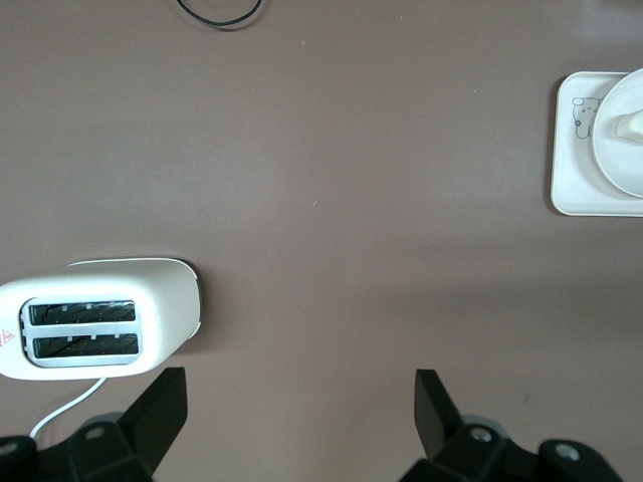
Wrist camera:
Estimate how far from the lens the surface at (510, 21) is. about 59.7cm
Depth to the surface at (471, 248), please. about 62.7cm
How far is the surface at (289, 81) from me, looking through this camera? about 60.0cm
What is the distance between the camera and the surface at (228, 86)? about 59.9cm
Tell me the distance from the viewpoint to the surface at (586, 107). about 60.4cm
